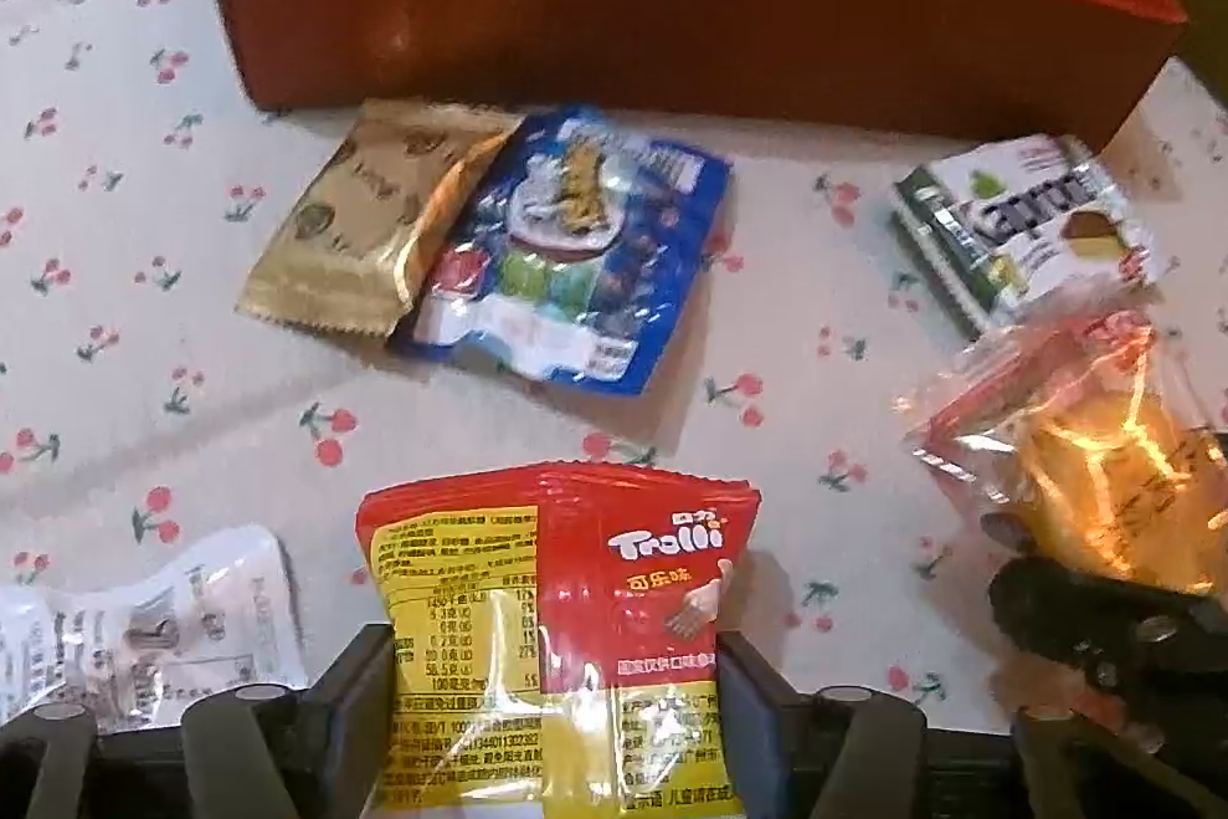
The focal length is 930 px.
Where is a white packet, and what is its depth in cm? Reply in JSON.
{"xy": [206, 623], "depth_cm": 18.3}
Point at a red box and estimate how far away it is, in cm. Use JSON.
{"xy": [503, 6], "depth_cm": 22.5}
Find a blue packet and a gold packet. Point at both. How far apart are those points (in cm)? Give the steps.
Blue packet: pixel (565, 270), depth ≈ 21.7 cm
Gold packet: pixel (352, 252), depth ≈ 21.7 cm
Gap across the image ≈ 5.2 cm
Depth gap = 21.7 − 21.7 = 0.0 cm
Distance = √(gap across the image² + depth gap²) = √(5.2² + 0.0²) = 5.2 cm
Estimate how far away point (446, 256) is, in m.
0.225
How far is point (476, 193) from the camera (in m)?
0.232
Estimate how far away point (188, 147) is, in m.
0.248
